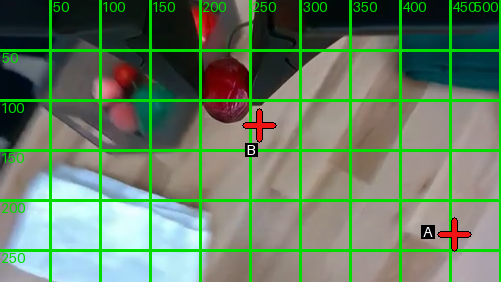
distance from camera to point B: 0.295 m.
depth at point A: 0.238 m.
